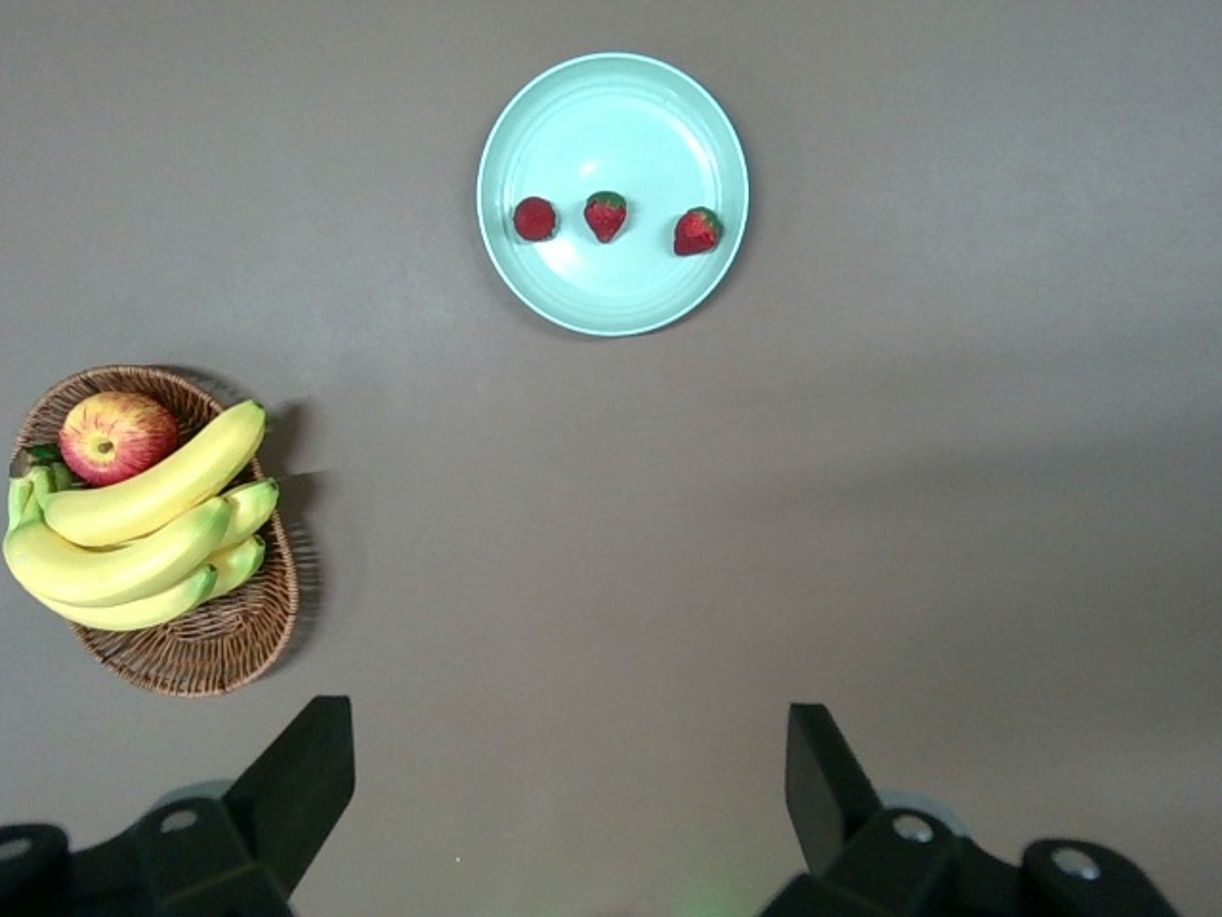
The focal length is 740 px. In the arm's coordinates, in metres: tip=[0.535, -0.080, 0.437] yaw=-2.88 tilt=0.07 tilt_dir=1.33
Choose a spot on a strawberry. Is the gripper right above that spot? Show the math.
Strawberry: pixel (604, 209)
Spot straight below the gripper: (621, 464)
Offset right in the picture ≈ -0.008 m
Offset up in the picture ≈ 0.192 m
Picture right, in the arm's axes = (cos(yaw), sin(yaw)) = (cos(-2.88), sin(-2.88)) = (-0.966, -0.259)
Picture up, in the arm's axes = (-sin(yaw), cos(yaw)) = (0.259, -0.966)
Move = offset right · picture right + offset up · picture up = -0.008 · (-0.966, -0.259) + 0.192 · (0.259, -0.966) = (0.057, -0.183) m
Target = tip + move = (0.535, -0.080) + (0.057, -0.183) = (0.592, -0.263) m
Length of the move = √(0.057² + (-0.183)²) = 0.192 m
Lined up (within 0.02 m)? 0.192 ≥ 0.02, so no
